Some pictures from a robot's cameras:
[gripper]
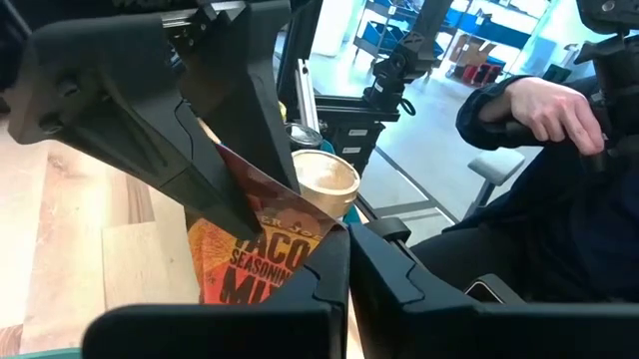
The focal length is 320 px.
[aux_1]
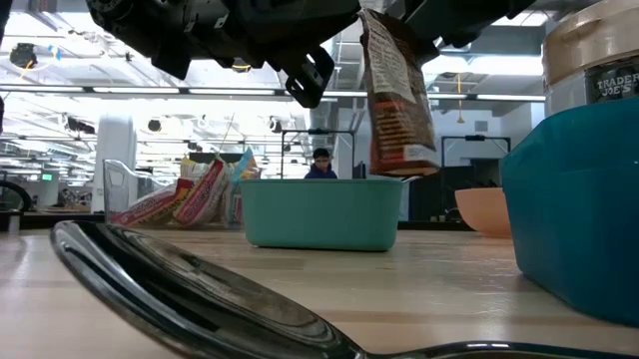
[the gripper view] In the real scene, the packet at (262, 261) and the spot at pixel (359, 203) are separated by 30.4 cm, point to point.
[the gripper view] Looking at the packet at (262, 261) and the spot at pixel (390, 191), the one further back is the spot at pixel (390, 191).
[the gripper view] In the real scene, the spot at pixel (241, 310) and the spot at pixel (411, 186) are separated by 223.8 cm, point to point.
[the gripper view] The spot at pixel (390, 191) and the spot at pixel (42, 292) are 193.4 cm apart.
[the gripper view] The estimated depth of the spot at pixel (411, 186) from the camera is 218.5 cm.
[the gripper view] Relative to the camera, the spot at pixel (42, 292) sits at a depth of 22.7 cm.
